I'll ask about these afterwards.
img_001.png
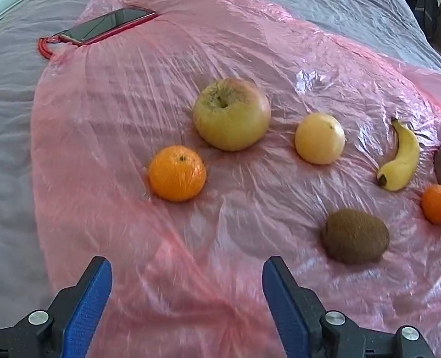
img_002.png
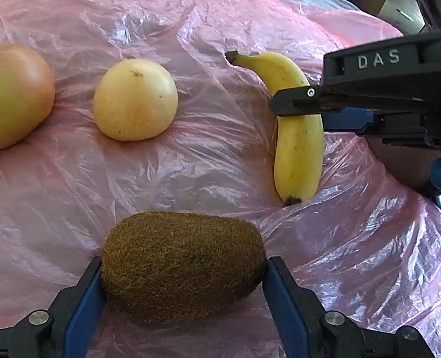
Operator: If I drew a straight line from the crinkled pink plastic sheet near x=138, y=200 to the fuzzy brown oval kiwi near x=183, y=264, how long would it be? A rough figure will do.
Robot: ~6 cm
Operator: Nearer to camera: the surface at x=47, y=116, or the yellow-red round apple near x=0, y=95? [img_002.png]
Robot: the yellow-red round apple near x=0, y=95
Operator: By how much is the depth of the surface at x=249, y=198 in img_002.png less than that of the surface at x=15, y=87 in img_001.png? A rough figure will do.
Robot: 9 cm
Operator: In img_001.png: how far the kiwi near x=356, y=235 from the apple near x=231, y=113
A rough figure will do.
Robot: ~15 cm
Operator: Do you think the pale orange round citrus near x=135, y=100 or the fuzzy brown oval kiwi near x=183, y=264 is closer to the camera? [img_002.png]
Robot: the fuzzy brown oval kiwi
